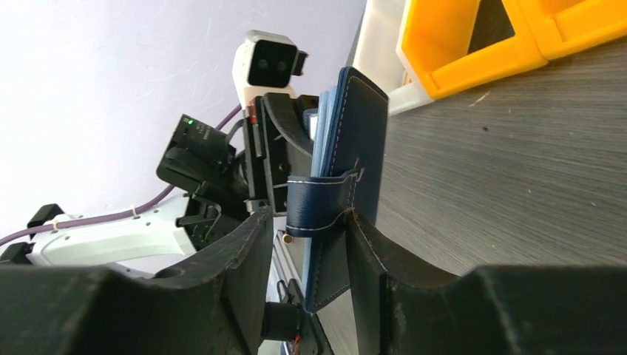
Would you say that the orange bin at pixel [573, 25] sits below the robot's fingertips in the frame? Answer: no
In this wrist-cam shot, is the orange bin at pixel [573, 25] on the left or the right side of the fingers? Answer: right
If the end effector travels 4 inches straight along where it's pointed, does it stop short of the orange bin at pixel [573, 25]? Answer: yes
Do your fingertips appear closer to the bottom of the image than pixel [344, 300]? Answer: no
